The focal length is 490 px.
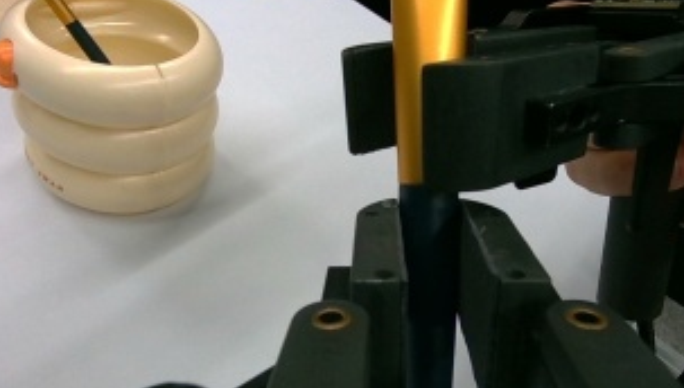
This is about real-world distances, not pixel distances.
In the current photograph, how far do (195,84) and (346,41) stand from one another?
29.0 cm

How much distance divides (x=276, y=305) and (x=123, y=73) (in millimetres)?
143

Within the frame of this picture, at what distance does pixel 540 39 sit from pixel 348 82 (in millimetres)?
63

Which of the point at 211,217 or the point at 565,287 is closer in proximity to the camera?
the point at 211,217

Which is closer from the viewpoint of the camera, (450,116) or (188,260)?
(450,116)

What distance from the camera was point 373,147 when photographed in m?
0.12

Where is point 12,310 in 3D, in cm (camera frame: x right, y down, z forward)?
(-15.8, 5.6, 24.9)

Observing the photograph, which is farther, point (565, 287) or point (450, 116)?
point (565, 287)

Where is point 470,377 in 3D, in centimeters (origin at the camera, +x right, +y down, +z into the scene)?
(7.6, 10.8, 27.9)

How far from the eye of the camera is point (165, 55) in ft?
0.99

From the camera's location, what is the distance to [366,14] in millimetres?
578

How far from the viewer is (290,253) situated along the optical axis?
0.31 m

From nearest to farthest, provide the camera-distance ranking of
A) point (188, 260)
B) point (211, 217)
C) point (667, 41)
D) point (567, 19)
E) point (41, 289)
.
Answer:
point (667, 41) → point (567, 19) → point (41, 289) → point (188, 260) → point (211, 217)

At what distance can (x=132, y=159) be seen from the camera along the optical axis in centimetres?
26.7

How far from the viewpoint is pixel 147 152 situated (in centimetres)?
26.9

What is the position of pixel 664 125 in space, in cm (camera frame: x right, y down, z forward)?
(7.7, -1.6, 11.0)

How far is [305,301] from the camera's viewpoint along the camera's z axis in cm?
29.1

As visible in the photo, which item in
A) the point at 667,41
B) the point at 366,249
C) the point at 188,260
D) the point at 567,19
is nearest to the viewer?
the point at 366,249

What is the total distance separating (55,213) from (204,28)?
13.5 cm

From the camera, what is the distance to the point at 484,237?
8.1 cm

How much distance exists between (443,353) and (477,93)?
5.1 cm

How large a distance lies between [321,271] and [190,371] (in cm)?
9.5

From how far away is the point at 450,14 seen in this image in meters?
0.09
